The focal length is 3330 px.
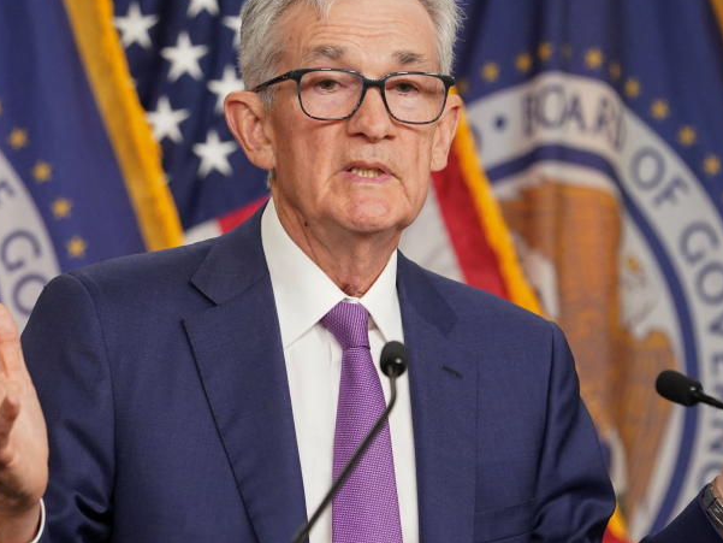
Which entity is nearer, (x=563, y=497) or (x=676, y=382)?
(x=676, y=382)

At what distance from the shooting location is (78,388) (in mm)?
4556

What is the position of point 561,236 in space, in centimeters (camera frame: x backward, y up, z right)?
(-806, 8, 48)

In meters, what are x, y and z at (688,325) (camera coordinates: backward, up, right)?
(-8.15, -0.13, 0.80)

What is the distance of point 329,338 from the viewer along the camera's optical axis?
4887 millimetres

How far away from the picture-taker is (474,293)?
5.42 metres

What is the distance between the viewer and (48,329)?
471 cm

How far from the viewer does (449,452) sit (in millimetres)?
4755

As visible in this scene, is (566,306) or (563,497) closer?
(563,497)

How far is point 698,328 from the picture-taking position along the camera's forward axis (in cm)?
816

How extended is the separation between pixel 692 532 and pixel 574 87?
3.82m

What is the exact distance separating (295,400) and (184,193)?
3.25 meters

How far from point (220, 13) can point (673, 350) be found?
4.49 feet

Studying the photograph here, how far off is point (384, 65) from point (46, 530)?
132 cm

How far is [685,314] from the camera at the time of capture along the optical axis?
8.15m

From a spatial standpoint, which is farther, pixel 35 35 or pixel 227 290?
pixel 35 35

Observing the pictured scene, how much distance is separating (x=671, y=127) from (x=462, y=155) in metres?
0.59

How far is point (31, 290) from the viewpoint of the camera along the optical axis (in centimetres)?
755

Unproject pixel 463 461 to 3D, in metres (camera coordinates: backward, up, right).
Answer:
(-4.77, -0.27, 0.15)

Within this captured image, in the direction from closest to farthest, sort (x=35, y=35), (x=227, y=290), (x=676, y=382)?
(x=676, y=382) < (x=227, y=290) < (x=35, y=35)

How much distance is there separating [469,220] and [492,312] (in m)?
2.59

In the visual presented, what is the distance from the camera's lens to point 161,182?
7653mm

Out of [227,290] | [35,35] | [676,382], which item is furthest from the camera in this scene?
[35,35]
